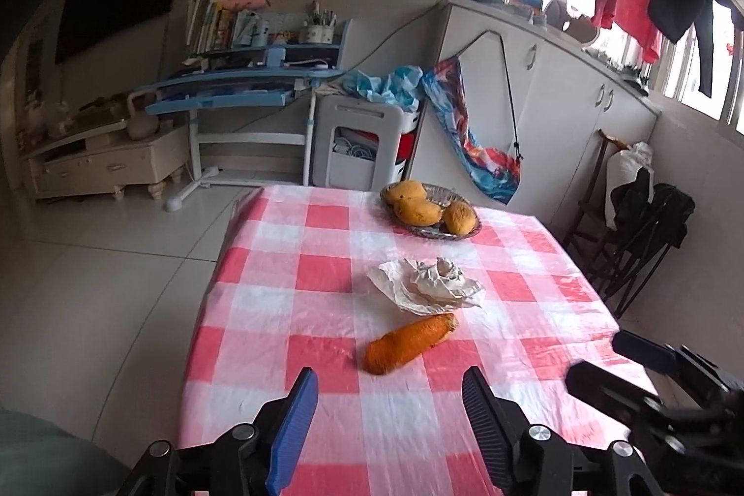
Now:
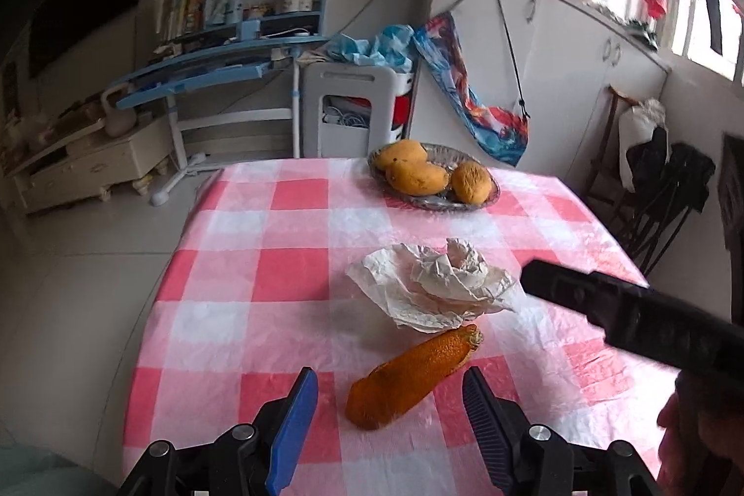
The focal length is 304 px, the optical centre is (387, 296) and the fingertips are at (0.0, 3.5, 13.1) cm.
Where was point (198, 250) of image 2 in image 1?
[250, 249]
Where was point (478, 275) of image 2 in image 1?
[457, 282]
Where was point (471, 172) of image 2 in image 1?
[459, 210]
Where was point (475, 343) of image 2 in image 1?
[452, 326]
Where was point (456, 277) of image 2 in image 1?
[441, 281]
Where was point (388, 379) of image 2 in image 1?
[394, 340]
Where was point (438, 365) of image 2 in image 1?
[427, 335]
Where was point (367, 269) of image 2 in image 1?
[382, 271]
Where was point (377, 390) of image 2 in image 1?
[386, 347]
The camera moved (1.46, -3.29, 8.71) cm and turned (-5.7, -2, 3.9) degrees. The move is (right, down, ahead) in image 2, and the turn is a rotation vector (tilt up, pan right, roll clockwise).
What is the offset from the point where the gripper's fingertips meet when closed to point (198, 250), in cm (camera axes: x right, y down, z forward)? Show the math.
Same point in image 1: (250, 249)
Lens distortion: too large to triangulate
Estimated depth ≈ 21.8 cm
Right of the camera ≈ -15.9 cm
Down from the camera ≈ -3.8 cm
Offset = (right, down, depth) − fingertips = (-15.9, -3.8, 21.8) − (0.0, 3.5, 13.1) = (-15.9, -7.3, 8.7) cm
If I closed now, would that point be between the fingertips? no
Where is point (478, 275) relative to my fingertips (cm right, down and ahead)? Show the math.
Same point in image 1: (457, 282)
Lens distortion: small
Without the rotation = (457, 282) rotated by (5.7, 2, -3.9) degrees = (467, 246)
Parallax in y = 246 − 275 = -29 px
Pixels from centre = 246 − 296 = -50 px
Depth = (focal length × move down − pixels from centre × move ahead) / parallax = (304 × (-3.29) − (-50) × 8.71) / (-29) = (-1000.16 − (-435.5)) / (-29) = -564.66 / (-29) = 19.5 cm
Right of the camera ≈ 6.0 cm
Down from the camera ≈ -1.4 cm
Offset = (right, down, depth) − fingertips = (6.0, -1.4, 19.5) − (0.0, 3.5, 13.1) = (6.0, -4.9, 6.4) cm
If I closed now, would that point be between the fingertips? no
